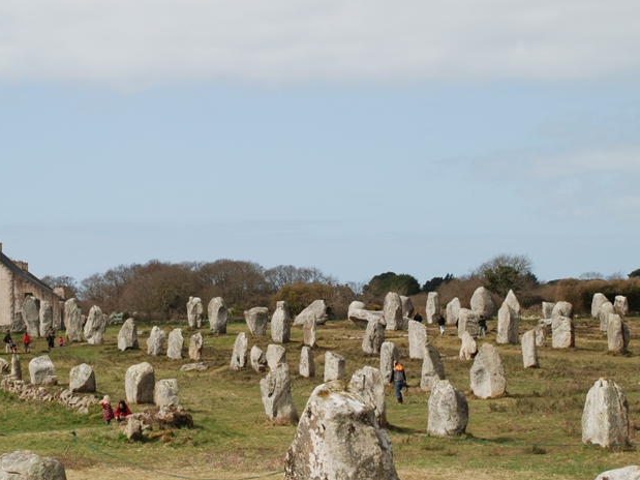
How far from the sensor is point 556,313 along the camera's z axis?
1709 inches

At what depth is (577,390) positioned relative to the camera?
982 inches

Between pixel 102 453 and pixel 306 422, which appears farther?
pixel 102 453

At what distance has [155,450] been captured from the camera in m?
18.5

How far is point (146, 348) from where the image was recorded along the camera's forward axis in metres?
42.8

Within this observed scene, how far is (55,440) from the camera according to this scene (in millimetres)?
19574

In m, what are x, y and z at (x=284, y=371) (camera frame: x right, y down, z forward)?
(-0.82, 3.08, 22.19)

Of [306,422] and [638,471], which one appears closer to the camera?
[638,471]

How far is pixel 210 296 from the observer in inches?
3133

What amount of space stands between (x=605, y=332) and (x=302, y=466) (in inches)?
1395

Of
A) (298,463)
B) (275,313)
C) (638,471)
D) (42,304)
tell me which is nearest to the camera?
(638,471)

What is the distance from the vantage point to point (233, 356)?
34.9 meters

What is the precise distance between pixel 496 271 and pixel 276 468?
2102 inches

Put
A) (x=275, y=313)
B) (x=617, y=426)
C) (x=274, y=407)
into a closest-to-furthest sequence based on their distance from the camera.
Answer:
1. (x=617, y=426)
2. (x=274, y=407)
3. (x=275, y=313)

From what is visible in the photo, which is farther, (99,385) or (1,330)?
(1,330)

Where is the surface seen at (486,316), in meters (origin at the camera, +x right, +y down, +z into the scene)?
(9.59, 4.39, 55.29)

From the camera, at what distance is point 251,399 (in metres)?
27.2

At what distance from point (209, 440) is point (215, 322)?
26.9 m

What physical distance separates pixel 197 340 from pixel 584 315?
30247 millimetres

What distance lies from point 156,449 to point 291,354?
19.4m

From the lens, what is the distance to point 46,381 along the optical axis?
2915 cm

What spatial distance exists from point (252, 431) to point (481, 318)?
23.8 m

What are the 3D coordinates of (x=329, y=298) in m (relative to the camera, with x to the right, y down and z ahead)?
(0.63, 4.03, 65.61)
